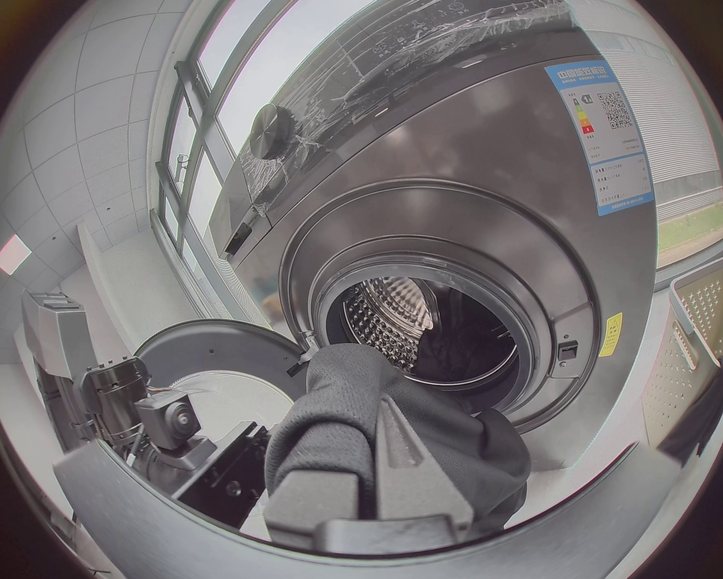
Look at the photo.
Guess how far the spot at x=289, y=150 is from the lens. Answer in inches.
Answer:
6.3
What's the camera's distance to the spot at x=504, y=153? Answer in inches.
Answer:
3.8
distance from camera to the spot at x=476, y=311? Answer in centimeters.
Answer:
47.0
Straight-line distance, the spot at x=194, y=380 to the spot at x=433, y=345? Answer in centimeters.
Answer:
53.2
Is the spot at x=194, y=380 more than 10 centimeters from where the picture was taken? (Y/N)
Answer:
Y
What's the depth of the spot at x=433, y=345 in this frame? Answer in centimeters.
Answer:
49.2
